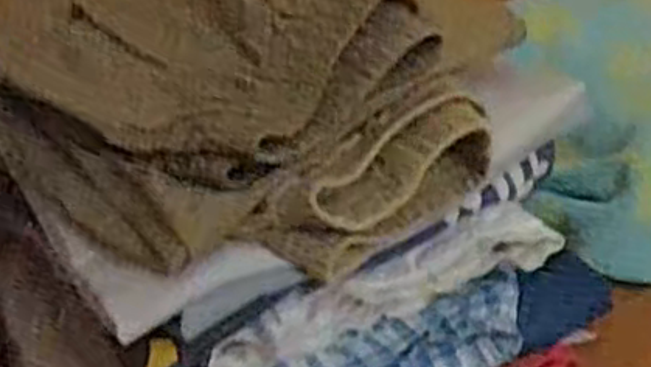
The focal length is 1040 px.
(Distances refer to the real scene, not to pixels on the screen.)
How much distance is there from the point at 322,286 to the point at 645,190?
23.6 centimetres

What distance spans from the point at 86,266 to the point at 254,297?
88 millimetres

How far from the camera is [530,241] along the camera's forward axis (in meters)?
0.55

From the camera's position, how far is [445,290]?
53.3 cm

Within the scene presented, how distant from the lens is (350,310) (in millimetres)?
512

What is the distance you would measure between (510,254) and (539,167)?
0.06 m

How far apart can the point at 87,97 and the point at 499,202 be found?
0.735 feet

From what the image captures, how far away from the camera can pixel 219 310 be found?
492 millimetres

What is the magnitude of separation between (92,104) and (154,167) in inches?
2.33

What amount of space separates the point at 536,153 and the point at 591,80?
0.437ft

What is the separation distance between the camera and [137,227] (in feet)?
1.65

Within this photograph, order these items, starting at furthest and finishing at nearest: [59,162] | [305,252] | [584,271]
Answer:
[584,271] → [59,162] → [305,252]

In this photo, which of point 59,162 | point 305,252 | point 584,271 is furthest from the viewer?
point 584,271

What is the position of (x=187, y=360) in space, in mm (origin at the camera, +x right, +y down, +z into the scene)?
(-64, 82, 488)

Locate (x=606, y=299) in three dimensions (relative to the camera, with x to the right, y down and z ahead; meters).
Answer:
(0.165, 0.068, 0.602)

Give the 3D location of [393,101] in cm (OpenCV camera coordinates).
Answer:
(3.4, -4.0, 50.9)

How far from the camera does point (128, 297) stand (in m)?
0.47

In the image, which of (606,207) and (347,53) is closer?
(347,53)

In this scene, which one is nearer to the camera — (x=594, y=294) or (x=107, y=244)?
(x=107, y=244)

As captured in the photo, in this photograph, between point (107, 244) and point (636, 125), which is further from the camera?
point (636, 125)

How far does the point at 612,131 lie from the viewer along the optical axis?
0.62 meters

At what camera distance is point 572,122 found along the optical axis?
590 millimetres

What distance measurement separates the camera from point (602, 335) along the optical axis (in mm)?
578
